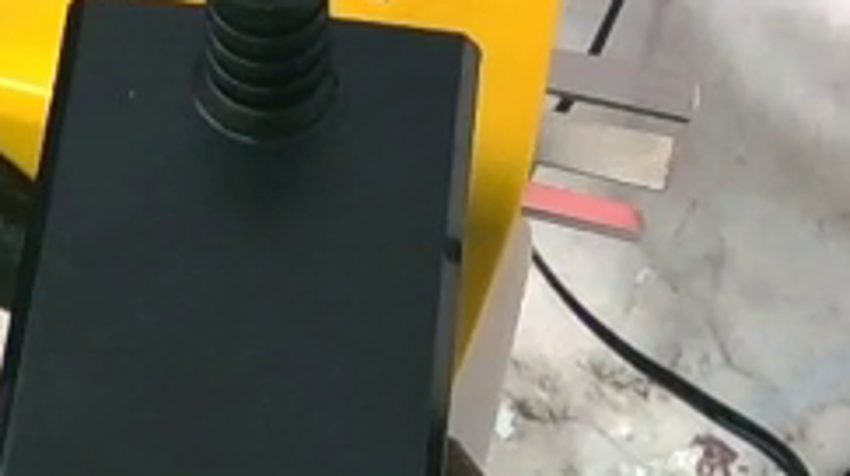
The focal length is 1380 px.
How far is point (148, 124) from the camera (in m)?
0.10
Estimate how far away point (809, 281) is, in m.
0.26
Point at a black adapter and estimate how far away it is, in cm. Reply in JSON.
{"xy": [215, 449], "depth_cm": 8.9}
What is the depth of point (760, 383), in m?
0.27
